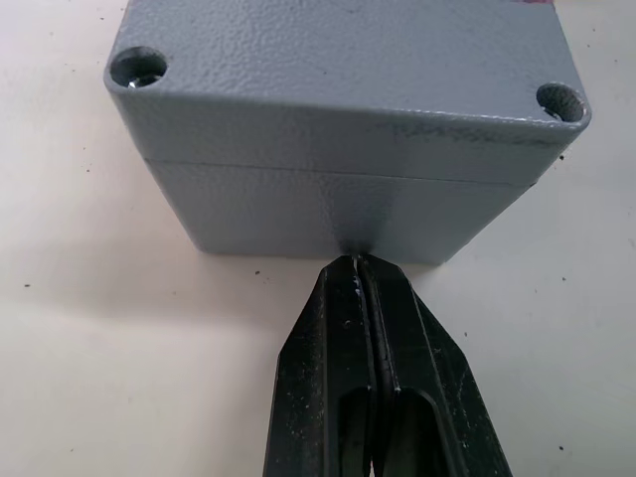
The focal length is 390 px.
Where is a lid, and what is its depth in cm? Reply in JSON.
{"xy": [347, 60], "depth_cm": 5.8}
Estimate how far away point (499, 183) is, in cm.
6.8
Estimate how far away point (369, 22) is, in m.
0.06
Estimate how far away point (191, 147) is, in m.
0.06
